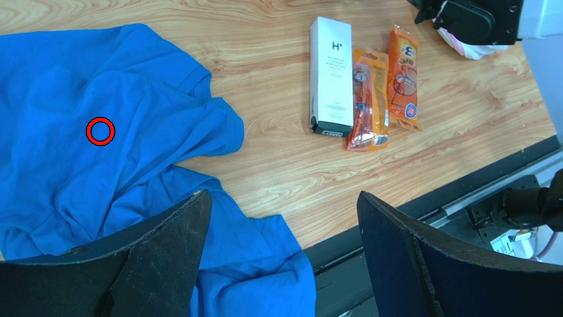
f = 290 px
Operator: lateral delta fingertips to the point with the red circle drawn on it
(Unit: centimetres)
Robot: Approximately 20.0 cm left.
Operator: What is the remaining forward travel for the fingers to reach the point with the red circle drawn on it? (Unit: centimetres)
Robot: Around 13.6 cm forward.
